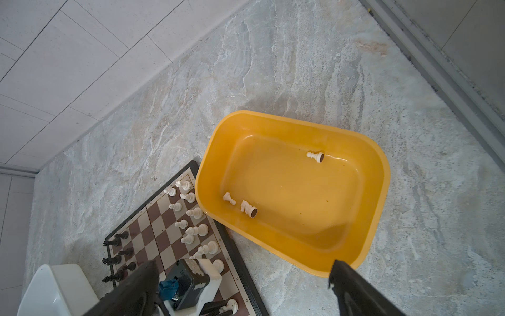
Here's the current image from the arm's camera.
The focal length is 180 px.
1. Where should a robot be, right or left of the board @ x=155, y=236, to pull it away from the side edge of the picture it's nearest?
right
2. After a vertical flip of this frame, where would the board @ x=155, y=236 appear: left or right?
left
